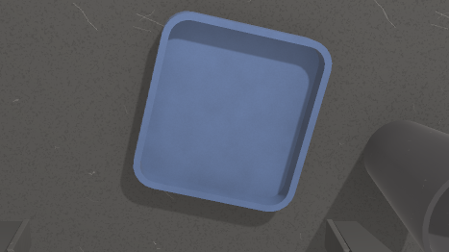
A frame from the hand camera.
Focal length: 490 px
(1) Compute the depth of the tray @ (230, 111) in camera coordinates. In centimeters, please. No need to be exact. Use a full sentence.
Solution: The tray has a depth from the camera of 33 centimetres.
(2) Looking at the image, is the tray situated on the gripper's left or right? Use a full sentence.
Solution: Aligning the TCP with the tray requires a shift to the right.
